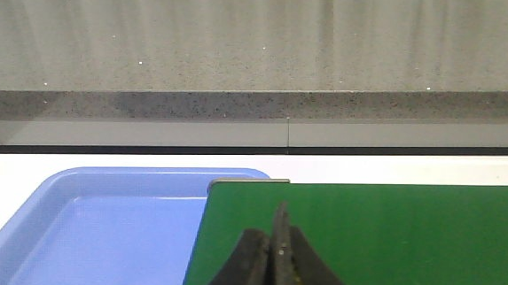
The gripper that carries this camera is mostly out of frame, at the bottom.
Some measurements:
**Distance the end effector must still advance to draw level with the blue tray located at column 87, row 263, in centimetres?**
Approx. 26.2 centimetres.

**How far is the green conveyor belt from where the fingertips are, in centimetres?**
Approx. 25.3 centimetres.

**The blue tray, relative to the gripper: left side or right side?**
Left.

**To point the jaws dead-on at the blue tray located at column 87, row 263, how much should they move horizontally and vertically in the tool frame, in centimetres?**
Left by 17.0 centimetres, then down by 16.9 centimetres.

